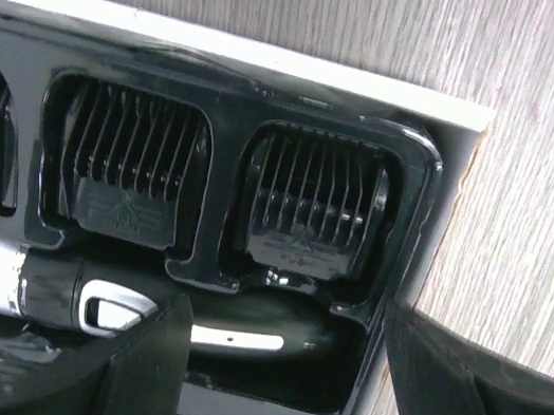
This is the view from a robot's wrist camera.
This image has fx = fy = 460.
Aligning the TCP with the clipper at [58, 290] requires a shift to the left.
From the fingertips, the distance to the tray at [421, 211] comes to two inches.
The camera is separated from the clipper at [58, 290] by six inches.
